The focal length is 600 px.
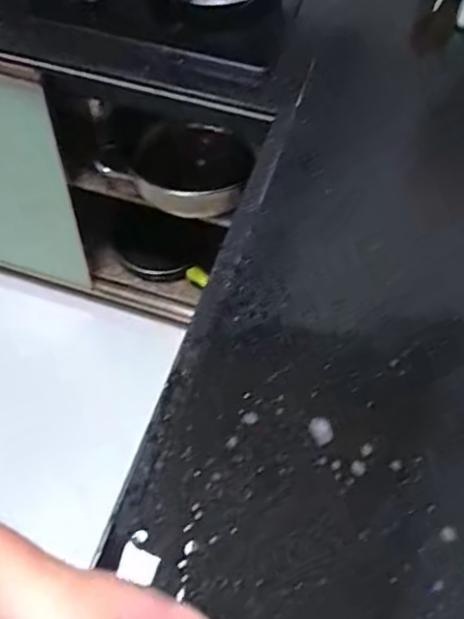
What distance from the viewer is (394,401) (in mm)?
623

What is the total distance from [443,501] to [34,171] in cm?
103.7

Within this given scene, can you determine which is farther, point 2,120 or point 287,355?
point 2,120

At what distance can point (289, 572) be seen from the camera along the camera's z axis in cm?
54.4

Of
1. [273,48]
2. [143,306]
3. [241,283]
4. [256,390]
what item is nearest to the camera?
[256,390]

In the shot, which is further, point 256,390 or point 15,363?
point 15,363

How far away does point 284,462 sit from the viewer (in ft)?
1.92

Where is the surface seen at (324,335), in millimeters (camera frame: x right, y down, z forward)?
(101, 26, 658)

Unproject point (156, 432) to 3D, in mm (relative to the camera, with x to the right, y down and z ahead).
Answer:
(-73, 115, 589)

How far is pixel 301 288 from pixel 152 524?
293 mm

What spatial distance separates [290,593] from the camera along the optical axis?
535 mm

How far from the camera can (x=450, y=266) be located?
1.36 meters

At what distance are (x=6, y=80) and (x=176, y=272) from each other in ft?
2.25

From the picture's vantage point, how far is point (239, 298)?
676 millimetres

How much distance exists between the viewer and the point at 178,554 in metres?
0.55

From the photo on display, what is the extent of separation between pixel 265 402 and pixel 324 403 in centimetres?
5.8

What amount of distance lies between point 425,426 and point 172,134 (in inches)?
33.86

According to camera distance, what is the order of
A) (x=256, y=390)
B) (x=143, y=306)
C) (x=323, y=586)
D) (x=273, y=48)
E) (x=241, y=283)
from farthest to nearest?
(x=143, y=306) → (x=273, y=48) → (x=241, y=283) → (x=256, y=390) → (x=323, y=586)

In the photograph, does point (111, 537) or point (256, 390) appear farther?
point (256, 390)

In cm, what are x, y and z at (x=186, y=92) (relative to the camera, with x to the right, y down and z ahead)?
(-7.0, -33.4, 88.5)

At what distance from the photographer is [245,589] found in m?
0.54

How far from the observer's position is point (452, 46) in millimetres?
1049

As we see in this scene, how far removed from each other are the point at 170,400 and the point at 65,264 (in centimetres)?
101.4
